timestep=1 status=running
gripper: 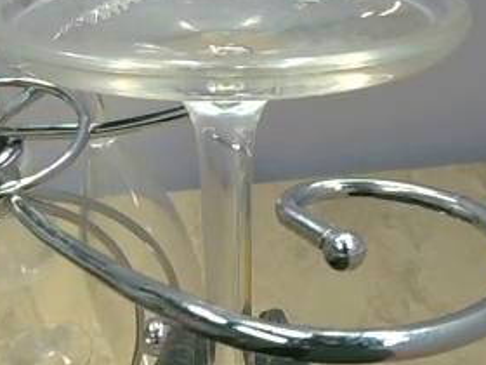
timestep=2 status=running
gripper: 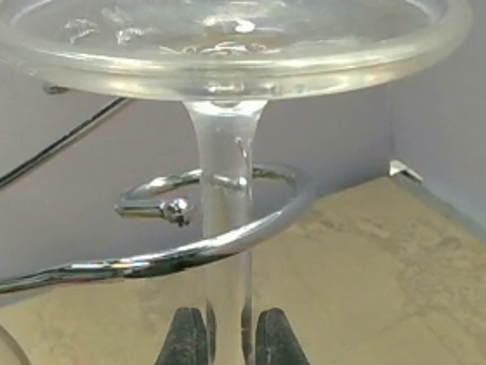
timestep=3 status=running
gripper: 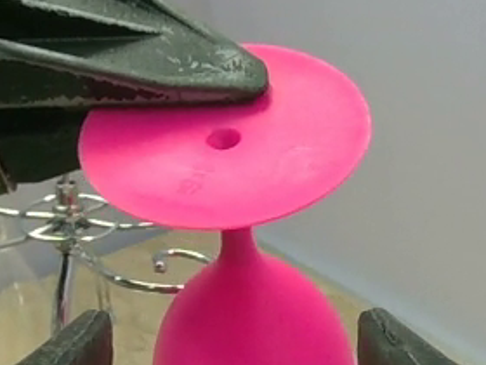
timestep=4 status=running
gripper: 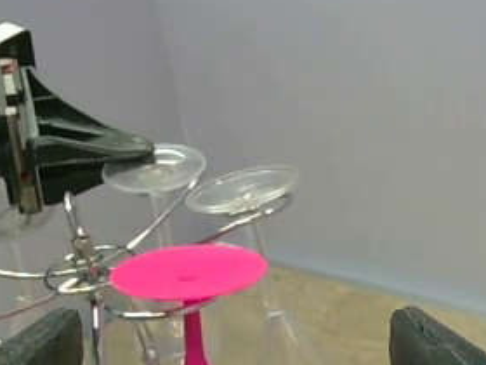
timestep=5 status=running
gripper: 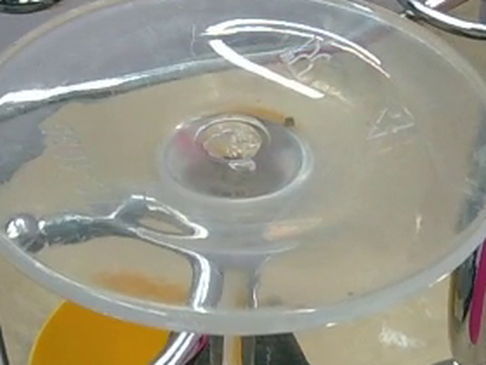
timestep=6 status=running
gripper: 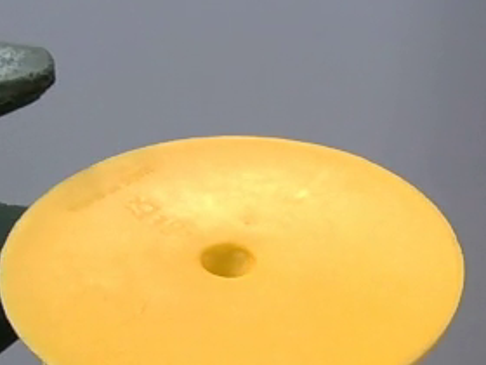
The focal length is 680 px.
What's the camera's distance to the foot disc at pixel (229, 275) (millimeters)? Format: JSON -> {"answer_mm": 110}
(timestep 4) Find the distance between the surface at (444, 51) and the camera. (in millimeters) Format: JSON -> {"answer_mm": 743}
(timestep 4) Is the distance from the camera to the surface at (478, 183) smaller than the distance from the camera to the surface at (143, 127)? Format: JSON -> {"answer": true}
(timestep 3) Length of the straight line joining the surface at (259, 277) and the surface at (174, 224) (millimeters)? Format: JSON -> {"answer_mm": 66}
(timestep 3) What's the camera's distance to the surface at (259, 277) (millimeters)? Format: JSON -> {"answer_mm": 214}
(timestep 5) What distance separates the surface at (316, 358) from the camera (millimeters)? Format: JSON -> {"answer_mm": 433}
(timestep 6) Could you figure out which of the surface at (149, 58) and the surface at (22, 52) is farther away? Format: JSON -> {"answer": "surface at (149, 58)"}
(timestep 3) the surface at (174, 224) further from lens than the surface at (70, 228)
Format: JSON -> {"answer": false}
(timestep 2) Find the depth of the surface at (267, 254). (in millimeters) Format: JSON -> {"answer_mm": 697}
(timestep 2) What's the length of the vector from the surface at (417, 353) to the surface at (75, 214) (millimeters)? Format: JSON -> {"answer_mm": 367}
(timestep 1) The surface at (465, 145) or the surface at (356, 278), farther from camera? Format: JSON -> {"answer": "surface at (465, 145)"}
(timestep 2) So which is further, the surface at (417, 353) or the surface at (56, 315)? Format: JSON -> {"answer": "surface at (56, 315)"}
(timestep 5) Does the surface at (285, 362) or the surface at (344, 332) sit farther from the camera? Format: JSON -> {"answer": "surface at (344, 332)"}
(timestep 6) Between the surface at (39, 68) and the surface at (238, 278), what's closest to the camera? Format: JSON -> {"answer": "surface at (238, 278)"}
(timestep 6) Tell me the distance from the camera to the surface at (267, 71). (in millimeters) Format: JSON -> {"answer_mm": 537}
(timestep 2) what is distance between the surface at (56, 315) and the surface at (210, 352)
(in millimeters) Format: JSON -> {"answer_mm": 570}
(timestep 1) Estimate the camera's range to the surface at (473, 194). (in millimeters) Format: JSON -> {"answer_mm": 664}
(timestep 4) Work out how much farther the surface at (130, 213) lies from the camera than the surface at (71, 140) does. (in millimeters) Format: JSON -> {"answer_mm": 553}
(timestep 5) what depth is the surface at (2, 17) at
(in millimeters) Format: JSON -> {"answer_mm": 592}
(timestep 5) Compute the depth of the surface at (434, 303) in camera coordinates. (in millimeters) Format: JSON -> {"answer_mm": 438}
